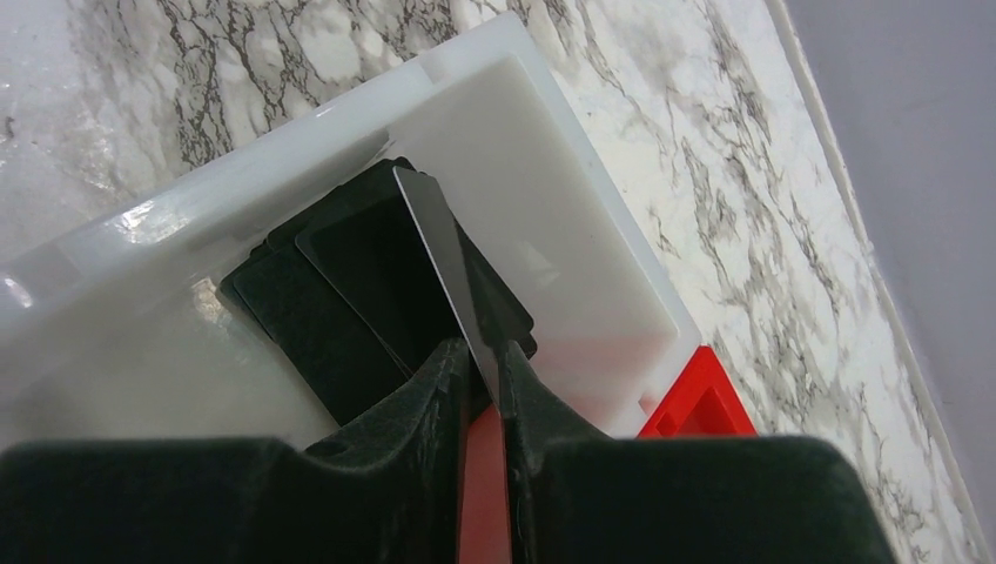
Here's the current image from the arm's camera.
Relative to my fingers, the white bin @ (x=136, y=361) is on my left.
